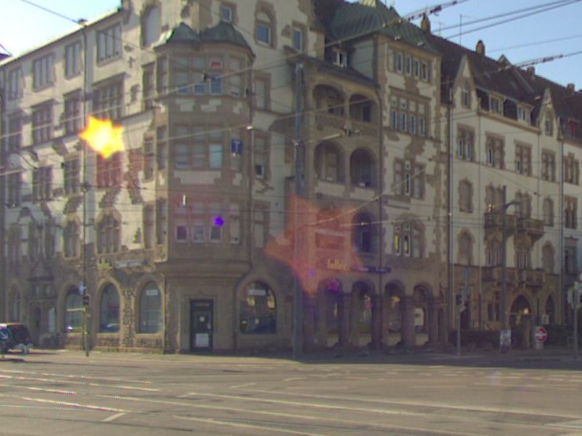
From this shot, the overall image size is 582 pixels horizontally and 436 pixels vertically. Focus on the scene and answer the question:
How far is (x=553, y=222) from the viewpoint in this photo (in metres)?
66.7

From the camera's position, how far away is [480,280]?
5966cm

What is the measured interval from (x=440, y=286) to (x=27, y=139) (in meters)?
28.0

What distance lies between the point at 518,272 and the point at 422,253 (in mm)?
13799

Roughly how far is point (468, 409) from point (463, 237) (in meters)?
43.2

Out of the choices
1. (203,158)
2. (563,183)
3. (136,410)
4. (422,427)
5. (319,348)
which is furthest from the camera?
(563,183)

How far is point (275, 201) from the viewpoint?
4825cm

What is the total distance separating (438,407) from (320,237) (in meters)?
32.0

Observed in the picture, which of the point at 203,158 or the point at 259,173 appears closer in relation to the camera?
the point at 203,158

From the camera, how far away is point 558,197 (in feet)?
221

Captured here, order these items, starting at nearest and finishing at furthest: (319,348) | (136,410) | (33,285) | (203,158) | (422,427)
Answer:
1. (422,427)
2. (136,410)
3. (203,158)
4. (319,348)
5. (33,285)

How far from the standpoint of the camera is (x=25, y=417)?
1557 cm

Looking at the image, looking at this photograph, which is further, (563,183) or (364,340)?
(563,183)

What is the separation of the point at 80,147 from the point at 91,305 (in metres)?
9.13

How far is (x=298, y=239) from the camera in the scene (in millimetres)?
41286

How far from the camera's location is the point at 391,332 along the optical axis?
54683 mm

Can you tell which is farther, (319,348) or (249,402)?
(319,348)

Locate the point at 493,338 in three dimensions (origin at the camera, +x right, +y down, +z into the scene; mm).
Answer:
(12738, 7261, 54087)

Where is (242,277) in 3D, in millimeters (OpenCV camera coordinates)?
(-2393, 2932, 45262)

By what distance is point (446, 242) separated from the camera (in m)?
57.4

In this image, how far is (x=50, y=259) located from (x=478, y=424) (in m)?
47.0

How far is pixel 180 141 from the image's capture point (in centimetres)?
4568

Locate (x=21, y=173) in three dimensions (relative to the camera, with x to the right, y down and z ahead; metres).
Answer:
(-17.08, -2.64, 60.20)
